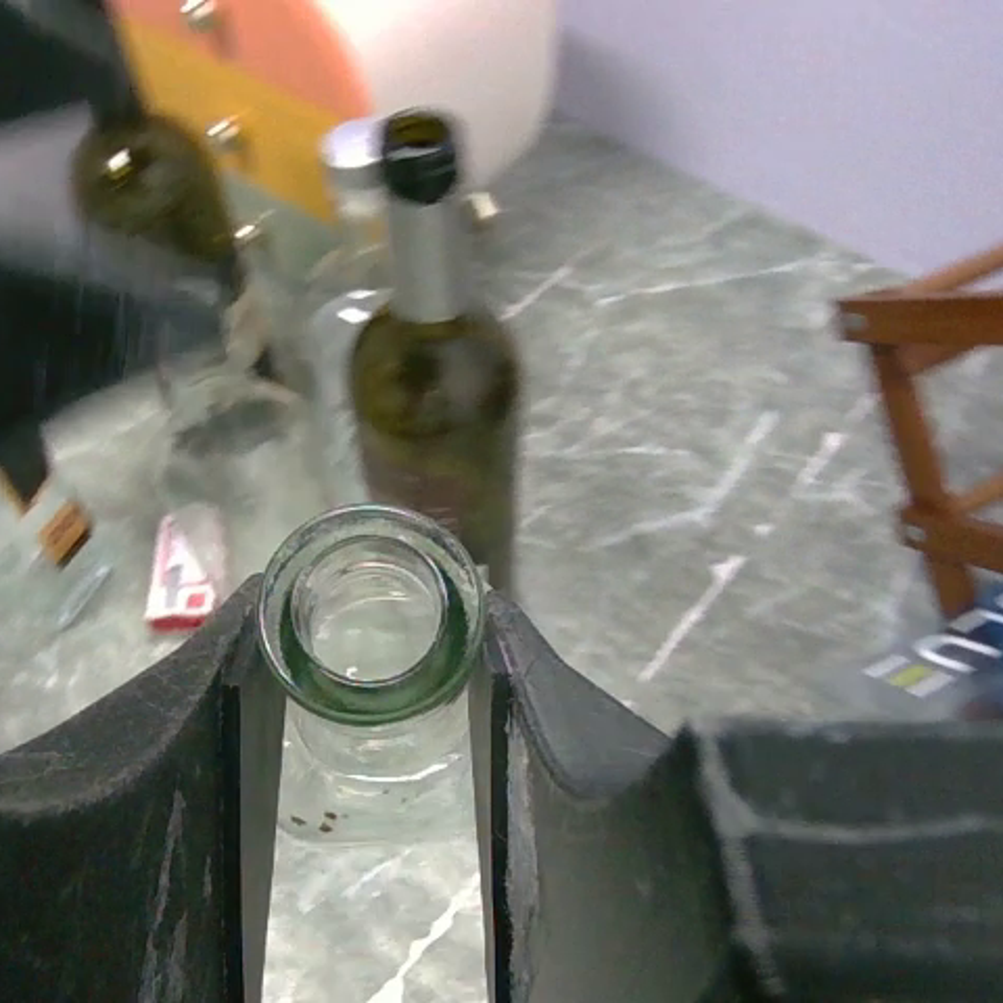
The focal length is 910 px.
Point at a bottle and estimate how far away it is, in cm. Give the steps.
Position in the image: (433, 360)
Opposite edges: (356, 348), (515, 353)
Size in the image = sqrt((515 - 356)^2 + (353 - 348)^2) = 159 px
Real size ≈ 6.2 cm
Distance = focal length * real size / size in the image = 910 * 6.2 / 159 = 35.5 cm
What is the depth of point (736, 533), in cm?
52.8
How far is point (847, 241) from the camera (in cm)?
65.6
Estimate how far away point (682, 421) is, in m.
0.576
